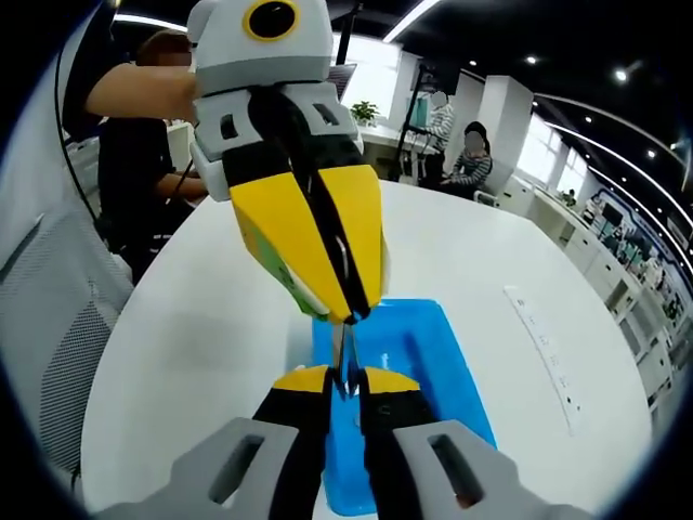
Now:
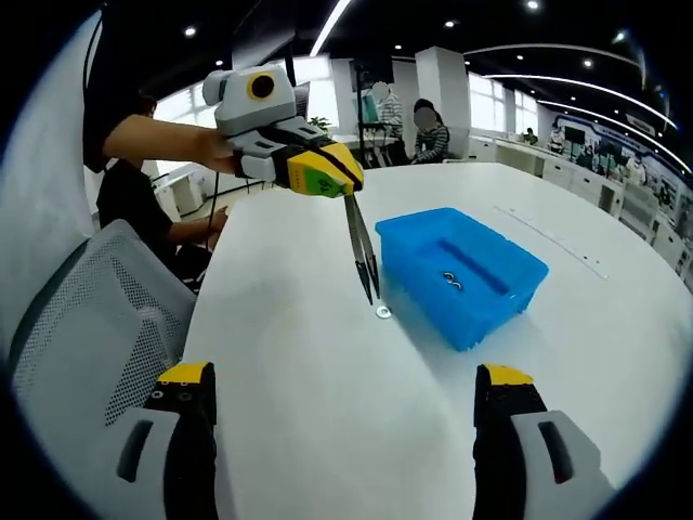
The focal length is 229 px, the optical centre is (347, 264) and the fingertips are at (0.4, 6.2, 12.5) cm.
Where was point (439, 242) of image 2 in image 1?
[405, 335]
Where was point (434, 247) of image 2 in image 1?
[397, 340]
